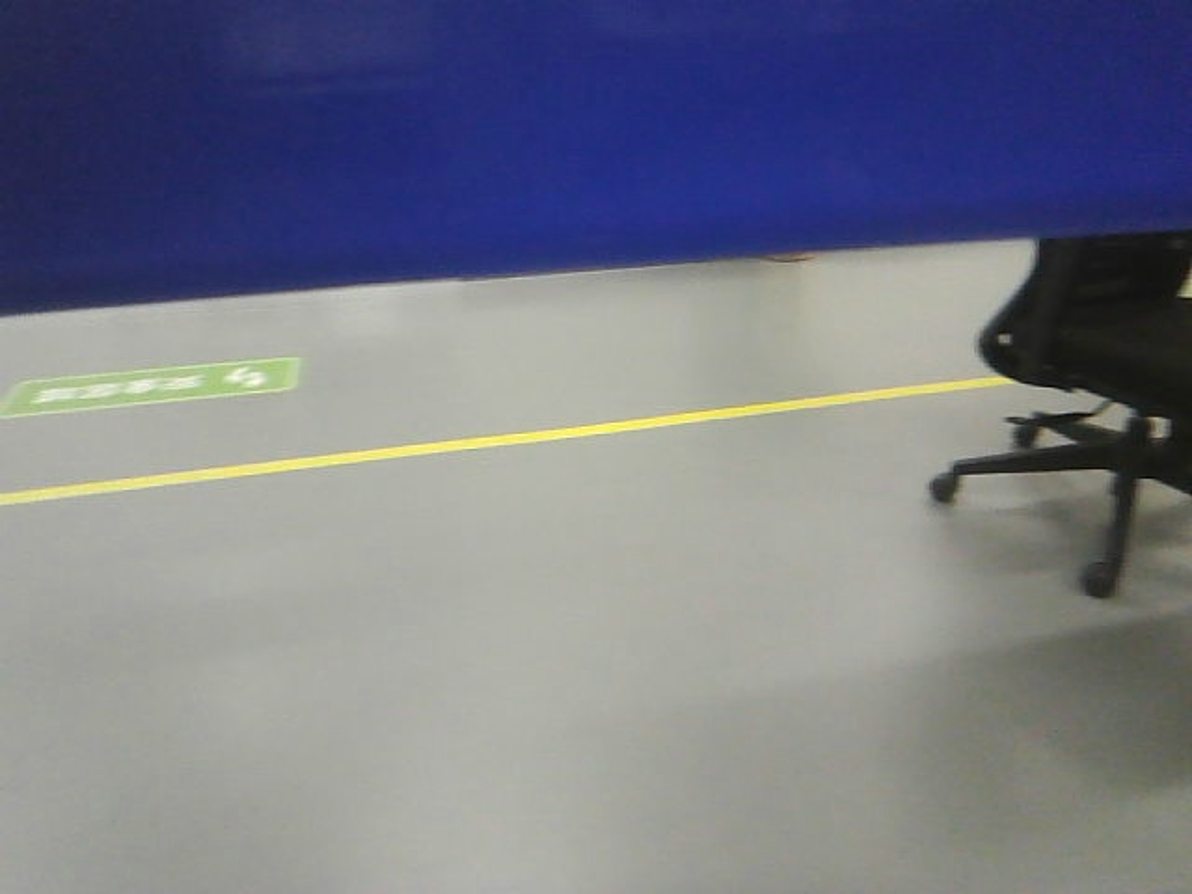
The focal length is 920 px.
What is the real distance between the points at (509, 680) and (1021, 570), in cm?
93.8
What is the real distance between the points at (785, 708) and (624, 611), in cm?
34.5
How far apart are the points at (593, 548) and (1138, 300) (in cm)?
123.2
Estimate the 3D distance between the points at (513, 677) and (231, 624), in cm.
53.3
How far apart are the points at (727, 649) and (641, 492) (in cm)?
57.6
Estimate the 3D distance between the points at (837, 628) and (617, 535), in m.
0.490
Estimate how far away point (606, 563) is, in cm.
177.5
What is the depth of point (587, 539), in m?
1.844
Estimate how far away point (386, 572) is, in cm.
173.0
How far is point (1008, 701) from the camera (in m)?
1.373
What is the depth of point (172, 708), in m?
1.394
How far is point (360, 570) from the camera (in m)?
1.742
